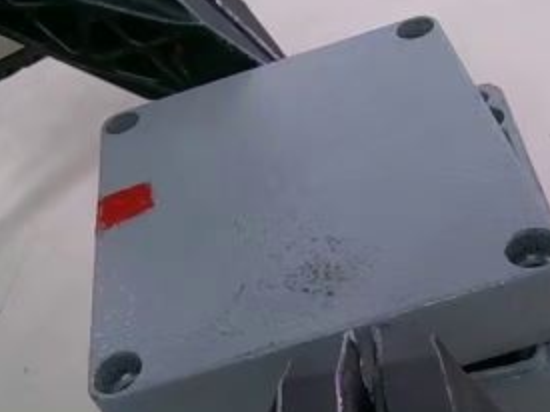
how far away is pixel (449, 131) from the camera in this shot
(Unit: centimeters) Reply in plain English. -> Pixel (449, 131) sits about 12.5 cm away.
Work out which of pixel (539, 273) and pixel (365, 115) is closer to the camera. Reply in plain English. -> It's pixel (539, 273).
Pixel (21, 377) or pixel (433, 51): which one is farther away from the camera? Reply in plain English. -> Pixel (21, 377) sits farther back.
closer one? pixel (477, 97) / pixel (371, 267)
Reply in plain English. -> It looks like pixel (371, 267) is nearer.
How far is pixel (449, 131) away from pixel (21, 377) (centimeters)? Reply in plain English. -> Best guess: 10.8 cm.
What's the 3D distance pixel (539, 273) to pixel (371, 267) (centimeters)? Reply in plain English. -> About 2.3 cm.
